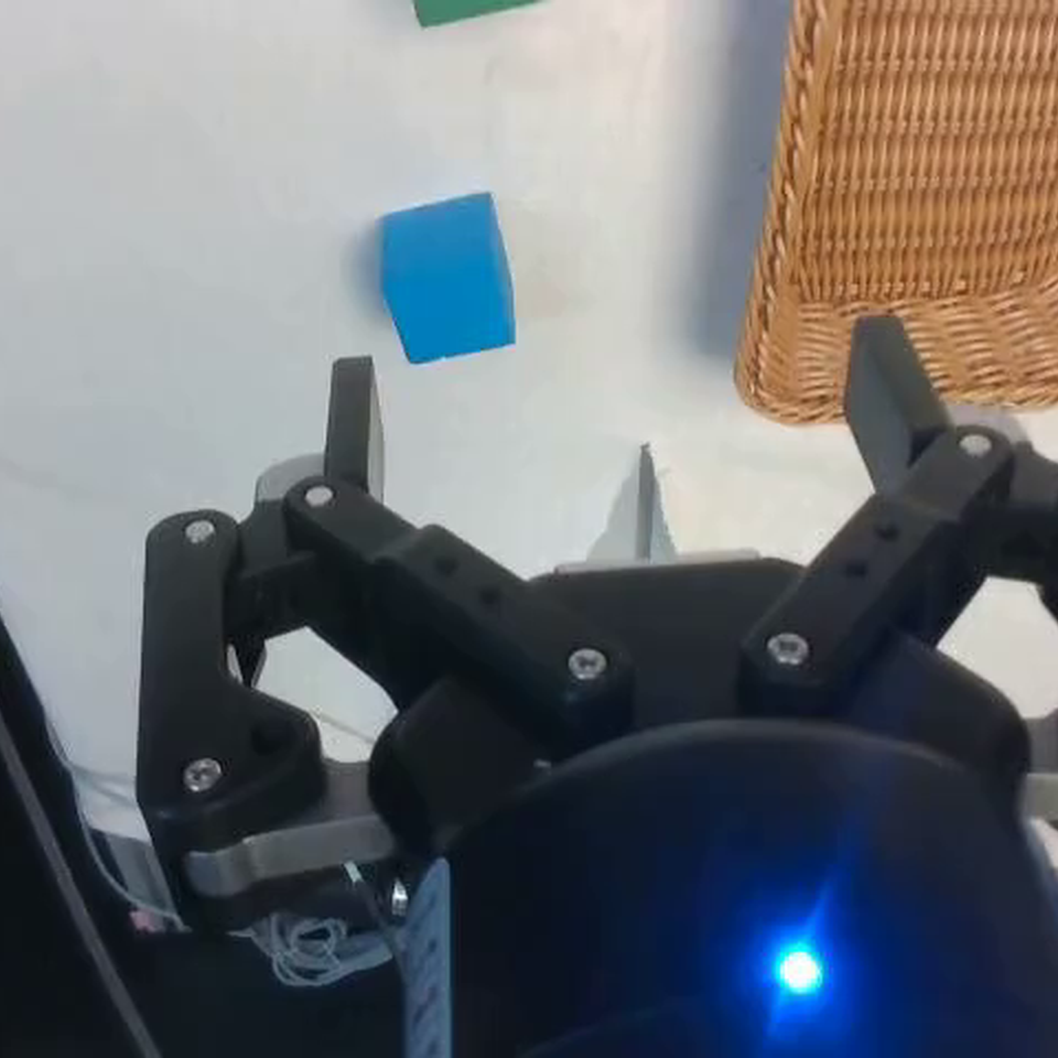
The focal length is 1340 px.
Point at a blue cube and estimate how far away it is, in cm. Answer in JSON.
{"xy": [448, 287], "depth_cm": 57.2}
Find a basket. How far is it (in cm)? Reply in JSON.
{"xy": [962, 177], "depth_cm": 57.5}
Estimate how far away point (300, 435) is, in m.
0.701
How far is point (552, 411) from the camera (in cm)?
68.6
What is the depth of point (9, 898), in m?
1.131
